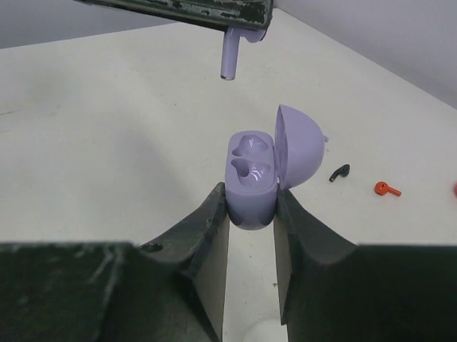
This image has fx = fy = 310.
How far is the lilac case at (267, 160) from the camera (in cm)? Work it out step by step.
Actual size ≈ 4.6 cm
Edge pixels: (228, 205), (307, 116)
Apparent size = sqrt((307 - 228)^2 + (205 - 116)^2) = 119 px
Distance from the camera = focal length * actual size / apparent size = 310 * 4.6 / 119 = 12.0 cm
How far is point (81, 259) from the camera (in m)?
0.03
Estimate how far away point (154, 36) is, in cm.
63.1
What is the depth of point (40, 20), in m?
0.61
